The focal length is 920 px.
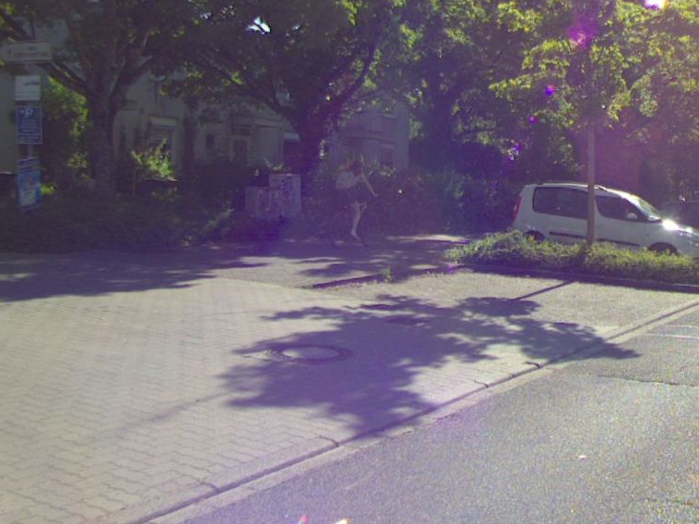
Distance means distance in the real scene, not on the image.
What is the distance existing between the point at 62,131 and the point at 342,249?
12778 millimetres

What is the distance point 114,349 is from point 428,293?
5384mm

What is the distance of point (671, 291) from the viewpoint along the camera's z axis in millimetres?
13515

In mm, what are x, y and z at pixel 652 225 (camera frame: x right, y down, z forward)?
(5654, -631, 16628)

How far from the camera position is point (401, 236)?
71.1ft

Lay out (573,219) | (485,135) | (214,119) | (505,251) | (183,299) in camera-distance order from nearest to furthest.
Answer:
(183,299), (505,251), (573,219), (214,119), (485,135)

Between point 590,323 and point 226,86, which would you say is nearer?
point 590,323

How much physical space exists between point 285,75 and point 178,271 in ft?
39.0

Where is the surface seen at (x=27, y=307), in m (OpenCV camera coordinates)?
(-3.19, 0.42, 9.86)

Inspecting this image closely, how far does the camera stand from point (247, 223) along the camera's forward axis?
19160 mm

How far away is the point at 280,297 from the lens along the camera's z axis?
36.6 ft

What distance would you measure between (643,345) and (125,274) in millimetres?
6941

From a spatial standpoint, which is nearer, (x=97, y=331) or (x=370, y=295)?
(x=97, y=331)

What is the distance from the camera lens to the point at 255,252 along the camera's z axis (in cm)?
1626

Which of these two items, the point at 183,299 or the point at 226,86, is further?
the point at 226,86

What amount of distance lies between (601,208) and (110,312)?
1043 cm

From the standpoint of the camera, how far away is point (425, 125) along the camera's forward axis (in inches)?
1182

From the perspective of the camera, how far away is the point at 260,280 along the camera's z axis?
12.6 metres

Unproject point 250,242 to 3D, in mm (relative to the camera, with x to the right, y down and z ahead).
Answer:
(-1844, -370, 18083)

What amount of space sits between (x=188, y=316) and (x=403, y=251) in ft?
28.5

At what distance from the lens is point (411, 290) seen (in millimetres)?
12597

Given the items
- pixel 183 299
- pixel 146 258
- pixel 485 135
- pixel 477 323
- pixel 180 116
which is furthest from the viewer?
pixel 485 135

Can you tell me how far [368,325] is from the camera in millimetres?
9437
